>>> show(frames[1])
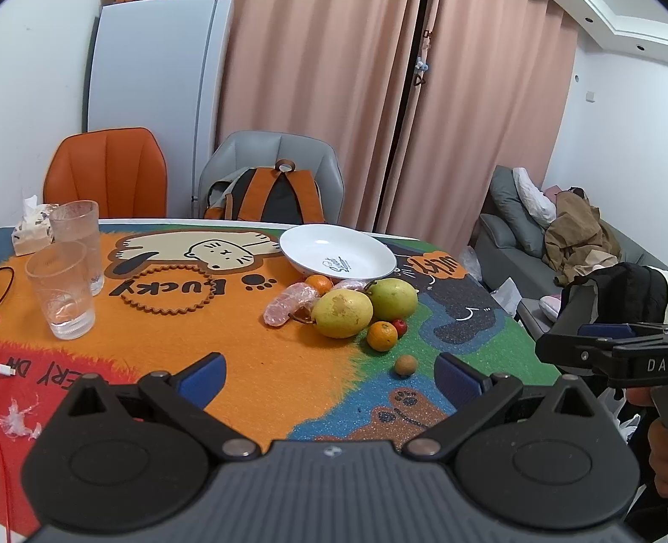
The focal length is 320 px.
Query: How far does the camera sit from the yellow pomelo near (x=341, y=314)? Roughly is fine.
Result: 37 centimetres
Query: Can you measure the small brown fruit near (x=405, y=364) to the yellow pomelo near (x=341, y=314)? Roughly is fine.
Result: 10 centimetres
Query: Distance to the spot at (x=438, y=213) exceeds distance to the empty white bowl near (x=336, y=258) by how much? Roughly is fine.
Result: 143 centimetres
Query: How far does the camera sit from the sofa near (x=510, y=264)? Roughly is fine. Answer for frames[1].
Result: 181 centimetres
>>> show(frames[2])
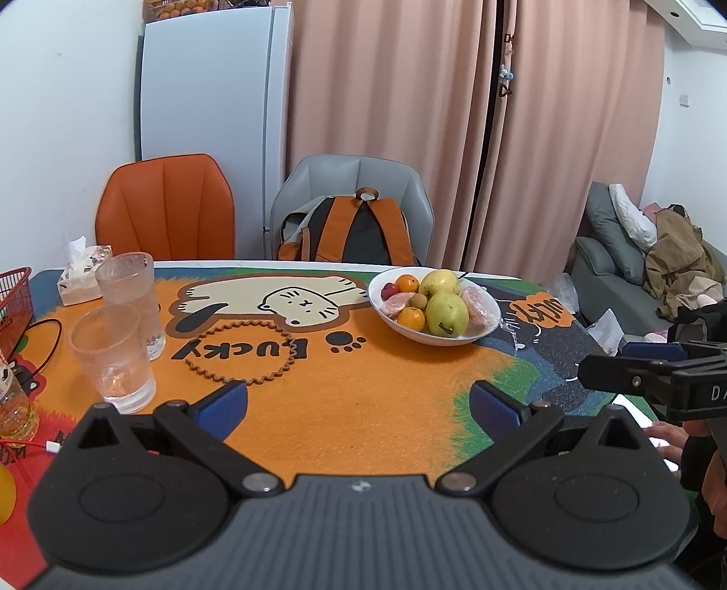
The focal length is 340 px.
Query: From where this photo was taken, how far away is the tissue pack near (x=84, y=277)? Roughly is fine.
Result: 43 centimetres
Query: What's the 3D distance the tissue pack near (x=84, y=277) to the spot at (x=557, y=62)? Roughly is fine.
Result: 217 centimetres
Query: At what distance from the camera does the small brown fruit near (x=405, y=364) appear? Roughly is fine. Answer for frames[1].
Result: 35 centimetres
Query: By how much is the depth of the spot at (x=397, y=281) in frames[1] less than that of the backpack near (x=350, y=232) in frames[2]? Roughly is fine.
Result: 44 centimetres
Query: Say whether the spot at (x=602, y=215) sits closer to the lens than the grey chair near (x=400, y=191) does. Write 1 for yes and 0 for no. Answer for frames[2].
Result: 0
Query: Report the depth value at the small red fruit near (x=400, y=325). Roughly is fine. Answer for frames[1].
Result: 42 centimetres
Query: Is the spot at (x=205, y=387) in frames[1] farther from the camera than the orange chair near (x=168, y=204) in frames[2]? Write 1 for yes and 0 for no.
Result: 0
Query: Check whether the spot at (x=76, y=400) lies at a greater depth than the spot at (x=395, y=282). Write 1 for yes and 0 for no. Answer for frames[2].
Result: 0
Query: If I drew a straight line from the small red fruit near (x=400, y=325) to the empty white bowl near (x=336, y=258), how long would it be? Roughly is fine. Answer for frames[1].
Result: 21 centimetres
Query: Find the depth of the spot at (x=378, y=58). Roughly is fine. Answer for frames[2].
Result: 130 centimetres
